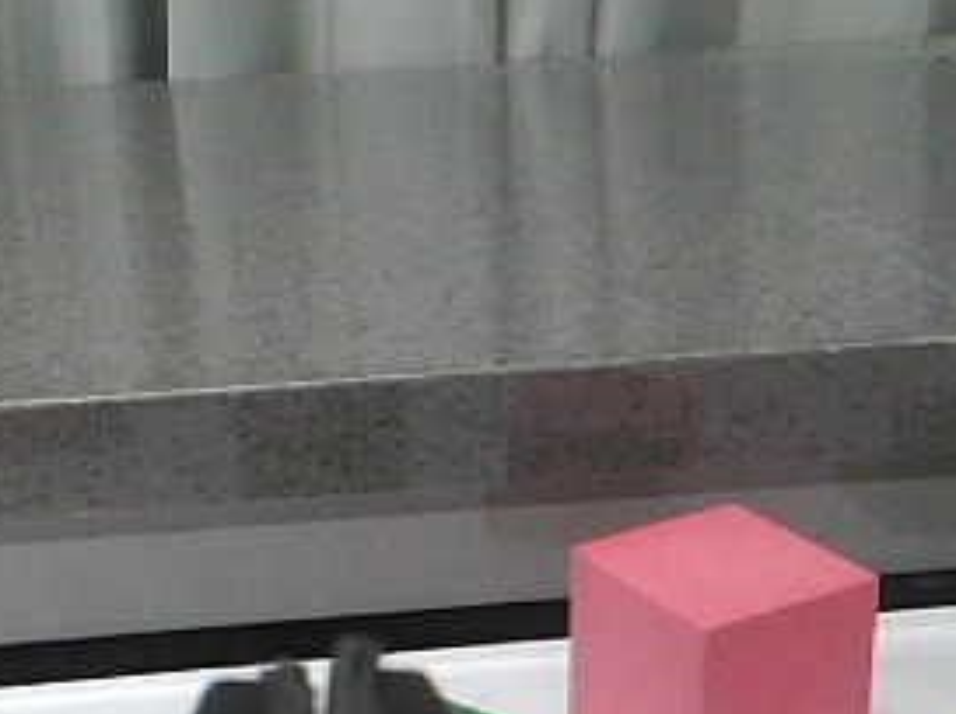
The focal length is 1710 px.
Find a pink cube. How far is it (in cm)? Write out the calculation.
Position in the image: (719, 631)
Edges: (572, 661), (870, 661)
Span in the image = 870 - 572 = 298 px
Physical span ≈ 8.2 cm
Distance = focal length × physical span / span in the image = 1710 × 8.2 / 298 = 47.1 cm
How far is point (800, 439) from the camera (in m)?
0.55
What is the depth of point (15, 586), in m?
0.55
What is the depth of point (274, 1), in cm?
114.4
